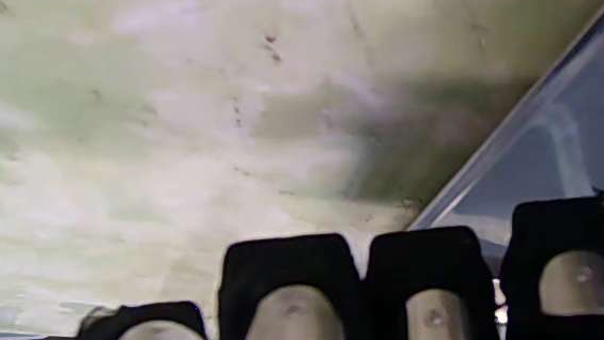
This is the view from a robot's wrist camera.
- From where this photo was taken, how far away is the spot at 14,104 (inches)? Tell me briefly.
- In camera coordinates, the spot at 14,104 has a depth of 6.7 inches.
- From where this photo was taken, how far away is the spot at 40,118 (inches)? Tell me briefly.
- In camera coordinates, the spot at 40,118 has a depth of 6.8 inches.
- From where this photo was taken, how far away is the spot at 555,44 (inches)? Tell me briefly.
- In camera coordinates, the spot at 555,44 has a depth of 4.8 inches.
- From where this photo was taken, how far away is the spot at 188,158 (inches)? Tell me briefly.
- In camera coordinates, the spot at 188,158 has a depth of 7.3 inches.
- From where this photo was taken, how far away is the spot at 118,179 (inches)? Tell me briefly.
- In camera coordinates, the spot at 118,179 has a depth of 8.0 inches.
